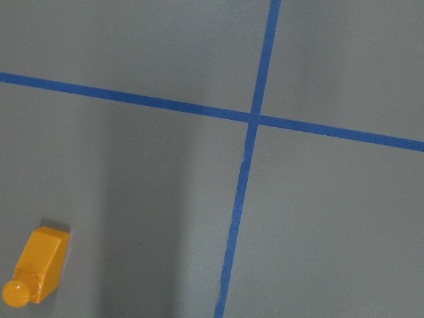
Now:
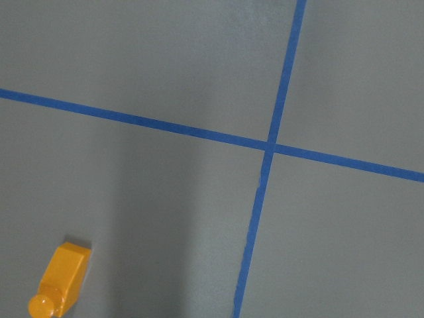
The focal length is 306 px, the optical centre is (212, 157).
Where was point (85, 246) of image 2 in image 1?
[63, 229]
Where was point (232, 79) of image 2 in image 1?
[211, 47]
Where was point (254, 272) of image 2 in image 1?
[241, 251]
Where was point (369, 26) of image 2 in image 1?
out of view
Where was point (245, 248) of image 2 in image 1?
[231, 226]
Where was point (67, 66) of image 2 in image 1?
[35, 39]
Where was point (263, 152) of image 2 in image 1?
[246, 124]
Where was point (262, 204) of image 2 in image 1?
[247, 179]
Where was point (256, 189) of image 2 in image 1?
[241, 164]
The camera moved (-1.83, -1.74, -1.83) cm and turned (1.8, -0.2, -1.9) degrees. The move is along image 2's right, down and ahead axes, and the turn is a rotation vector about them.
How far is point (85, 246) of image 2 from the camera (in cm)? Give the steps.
In image 1: (63, 229)
Lens distortion: small
Without the rotation = (63, 229) rotated by (-1.8, 0.2, 1.9) degrees = (61, 234)
Disparity in x = 61 − 85 = -24 px
Pixels from centre = 61 − 212 = -151 px
Depth = (focal length × move right − pixels from centre × move ahead) / disparity = (306 × (-1.83) − (-151) × (-1.83)) / (-24) = (-559.98 − 276.33) / (-24) = -836.31 / (-24) = 34.8 cm
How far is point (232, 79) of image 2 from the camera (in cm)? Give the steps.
In image 1: (211, 47)
Lens distortion: small
Without the rotation = (211, 47) rotated by (-1.8, 0.2, 1.9) degrees = (216, 58)
Disparity in y = 58 − 79 = -21 px
Pixels from centre = 58 − 157 = -99 px
Depth = (focal length × move down − pixels from centre × move ahead) / disparity = (306 × (-1.74) − (-99) × (-1.83)) / (-21) = (-532.44 − 181.17) / (-21) = -713.61 / (-21) = 34.0 cm
